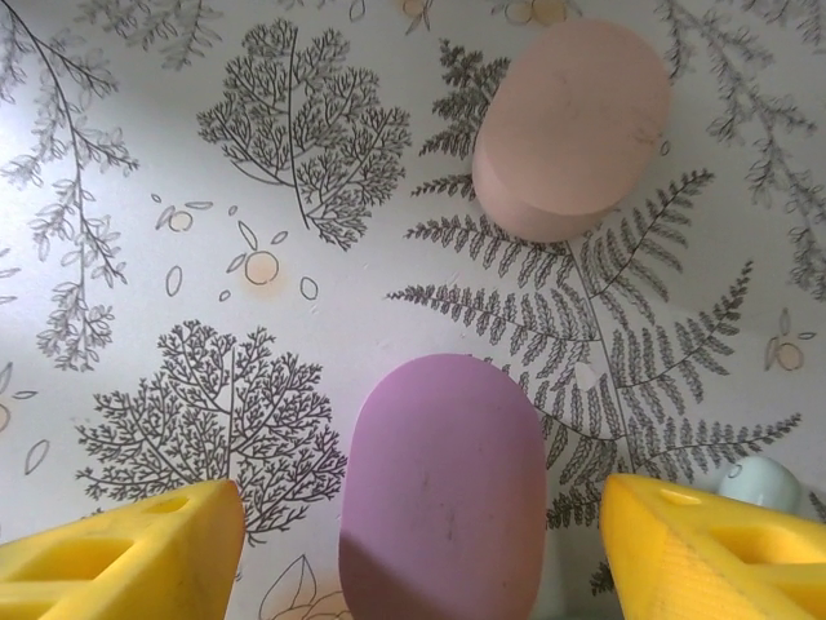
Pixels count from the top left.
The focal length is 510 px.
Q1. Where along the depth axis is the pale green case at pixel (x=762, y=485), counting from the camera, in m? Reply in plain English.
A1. The pale green case at pixel (x=762, y=485) is at a depth of 0.115m.

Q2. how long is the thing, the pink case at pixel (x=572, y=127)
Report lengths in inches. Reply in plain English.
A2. The length of the pink case at pixel (x=572, y=127) is about 2.4in.

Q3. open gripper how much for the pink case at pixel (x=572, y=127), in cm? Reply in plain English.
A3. The span of the pink case at pixel (x=572, y=127) from edge to edge is 4.0cm.

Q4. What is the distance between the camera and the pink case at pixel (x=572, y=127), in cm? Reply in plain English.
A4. Looking through the camera, the pink case at pixel (x=572, y=127) is about 12.0cm away.

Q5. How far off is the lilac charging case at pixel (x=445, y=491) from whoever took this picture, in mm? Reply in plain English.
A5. The lilac charging case at pixel (x=445, y=491) lies at roughly 99mm from the camera.

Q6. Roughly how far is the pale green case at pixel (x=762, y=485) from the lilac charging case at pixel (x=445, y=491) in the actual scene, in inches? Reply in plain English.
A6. The actual distance between the pale green case at pixel (x=762, y=485) and the lilac charging case at pixel (x=445, y=491) is close to 3.0in.

